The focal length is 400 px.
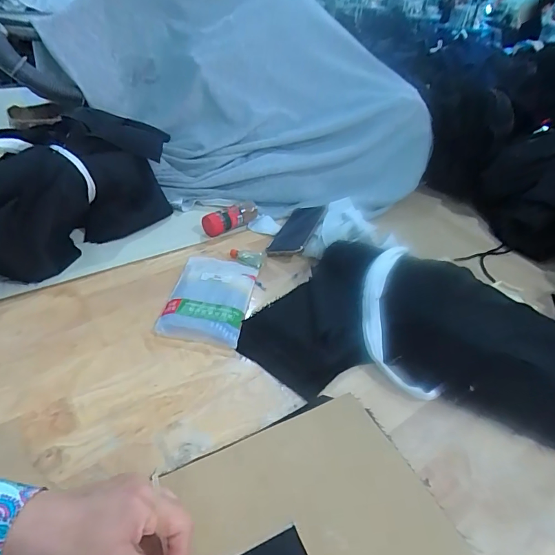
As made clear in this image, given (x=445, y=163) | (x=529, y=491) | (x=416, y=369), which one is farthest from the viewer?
(x=445, y=163)

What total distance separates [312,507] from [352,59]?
2.888ft

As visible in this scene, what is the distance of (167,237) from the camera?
2.426 ft

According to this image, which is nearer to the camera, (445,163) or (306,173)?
(306,173)

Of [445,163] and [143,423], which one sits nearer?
[143,423]

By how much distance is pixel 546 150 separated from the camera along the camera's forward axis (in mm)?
819

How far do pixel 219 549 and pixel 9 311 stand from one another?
422 millimetres

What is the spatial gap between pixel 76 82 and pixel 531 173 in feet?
3.194

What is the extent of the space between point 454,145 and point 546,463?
2.545ft

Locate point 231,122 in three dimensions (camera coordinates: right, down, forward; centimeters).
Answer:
(-9.7, -32.6, 84.9)

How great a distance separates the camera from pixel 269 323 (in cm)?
55.5

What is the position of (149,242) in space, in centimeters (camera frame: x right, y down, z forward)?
(-23.2, -6.3, 72.5)

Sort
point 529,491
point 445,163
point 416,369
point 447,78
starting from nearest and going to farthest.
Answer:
point 529,491 < point 416,369 < point 445,163 < point 447,78

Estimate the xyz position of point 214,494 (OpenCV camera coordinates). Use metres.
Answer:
(-0.058, 0.200, 0.370)

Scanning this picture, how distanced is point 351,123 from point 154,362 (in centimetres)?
64.0

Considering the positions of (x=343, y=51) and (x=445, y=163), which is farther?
(x=445, y=163)

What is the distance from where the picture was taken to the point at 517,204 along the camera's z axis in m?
0.807

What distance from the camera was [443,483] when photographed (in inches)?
16.32

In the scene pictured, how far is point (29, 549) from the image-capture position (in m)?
0.261

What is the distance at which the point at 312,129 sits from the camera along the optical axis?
83.5 centimetres

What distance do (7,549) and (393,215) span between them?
2.666 ft

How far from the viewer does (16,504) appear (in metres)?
0.272

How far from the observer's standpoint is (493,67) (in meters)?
1.265
